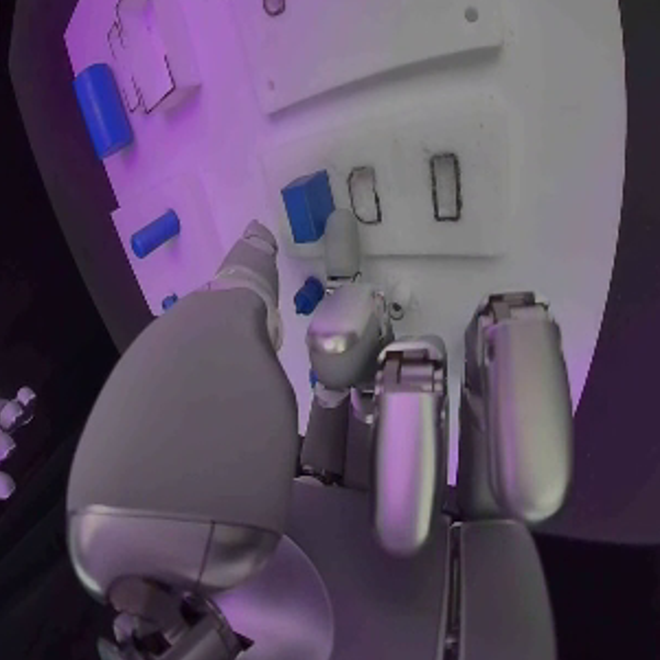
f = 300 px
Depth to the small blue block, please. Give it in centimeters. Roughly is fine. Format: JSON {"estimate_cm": 13}
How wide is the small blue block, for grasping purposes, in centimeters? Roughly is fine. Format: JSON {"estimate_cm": 2}
